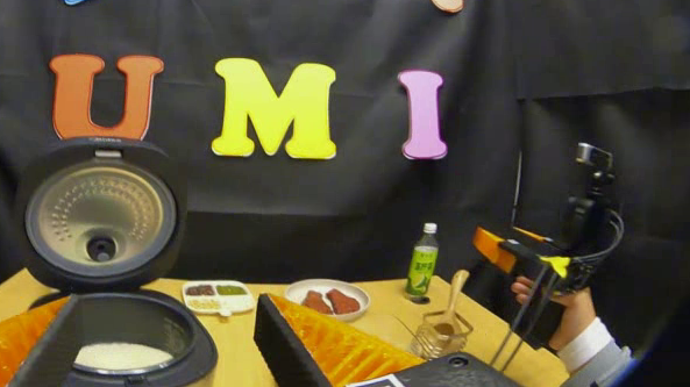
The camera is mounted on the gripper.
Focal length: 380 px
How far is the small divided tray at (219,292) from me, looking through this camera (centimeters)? I'd estimate 80.2 cm.
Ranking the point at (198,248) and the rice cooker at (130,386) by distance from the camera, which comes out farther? I think the point at (198,248).
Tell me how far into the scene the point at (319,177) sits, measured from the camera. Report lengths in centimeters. Close to 104.8 cm.
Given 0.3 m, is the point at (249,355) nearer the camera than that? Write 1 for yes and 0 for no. 0
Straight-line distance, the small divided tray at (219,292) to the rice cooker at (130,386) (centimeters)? Around 52.7 cm, point to point.
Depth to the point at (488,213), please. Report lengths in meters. The depth is 1.285 m.
